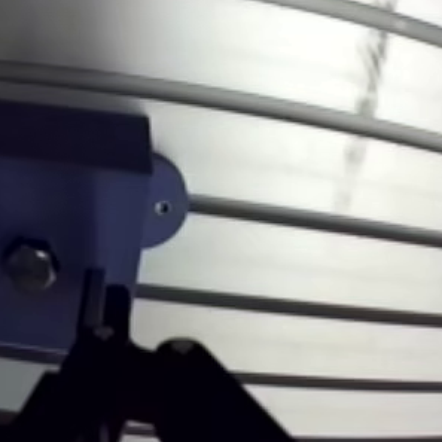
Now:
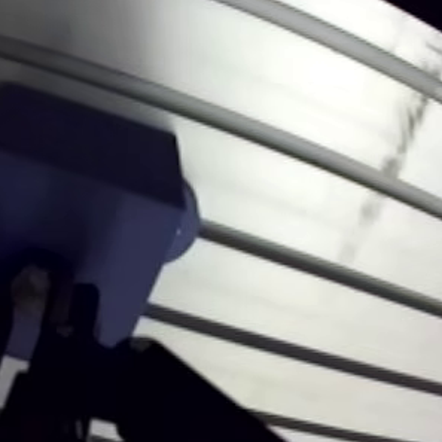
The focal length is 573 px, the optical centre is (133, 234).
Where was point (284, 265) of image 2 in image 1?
[282, 225]
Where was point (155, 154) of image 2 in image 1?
[125, 134]
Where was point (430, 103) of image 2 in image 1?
[391, 37]
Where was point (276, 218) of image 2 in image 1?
[263, 179]
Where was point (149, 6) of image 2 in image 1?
[103, 3]
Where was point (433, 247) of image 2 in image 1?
[428, 180]
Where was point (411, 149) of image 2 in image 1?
[381, 86]
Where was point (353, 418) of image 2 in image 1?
[387, 367]
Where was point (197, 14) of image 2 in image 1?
[148, 0]
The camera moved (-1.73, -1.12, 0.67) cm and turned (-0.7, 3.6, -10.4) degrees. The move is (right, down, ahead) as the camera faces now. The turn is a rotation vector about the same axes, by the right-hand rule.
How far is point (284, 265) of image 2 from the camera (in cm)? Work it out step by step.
In image 1: (282, 225)
Lens distortion: small
With the camera's turn undone = (282, 225) rotated by (0.7, -3.6, 10.4) degrees = (244, 242)
Shift in x = 244 − 284 = -40 px
Pixels from centre = 244 − 133 = 111 px
Depth = (focal length × move right − pixels from centre × move ahead) ÷ shift = (573 × (-1.73) − 111 × 0.67) ÷ (-40) = (-991.29 − 74.37) ÷ (-40) = -1065.66 ÷ (-40) = 26.6 cm
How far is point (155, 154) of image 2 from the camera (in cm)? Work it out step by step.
In image 1: (125, 134)
Lens distortion: small
With the camera's turn undone = (125, 134) rotated by (0.7, -3.6, 10.4) degrees = (108, 124)
Shift in x = 108 − 155 = -47 px
Pixels from centre = 108 − 133 = -25 px
Depth = (focal length × move right − pixels from centre × move ahead) ÷ shift = (573 × (-1.73) − (-25) × 0.67) ÷ (-47) = (-991.29 − (-16.75)) ÷ (-47) = -974.54 ÷ (-47) = 20.7 cm
